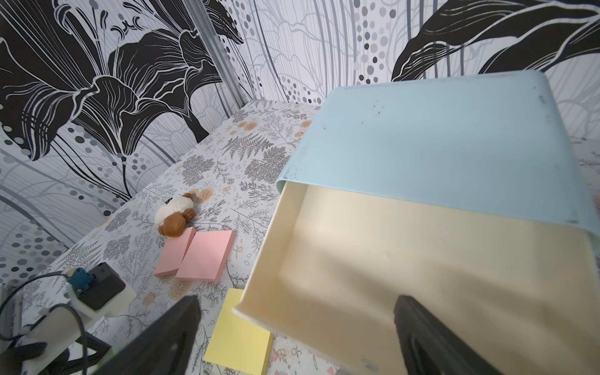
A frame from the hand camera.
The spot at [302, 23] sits 44.6 centimeters from the camera.
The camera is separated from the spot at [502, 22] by 27.4 centimeters.
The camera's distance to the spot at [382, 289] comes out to 14.0 centimeters.
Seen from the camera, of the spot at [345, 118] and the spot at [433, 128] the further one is the spot at [345, 118].
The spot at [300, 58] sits 50.2 centimeters from the camera.
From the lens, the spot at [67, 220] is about 52.1 centimeters away.
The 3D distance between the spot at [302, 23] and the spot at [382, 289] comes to 49.5 centimeters.
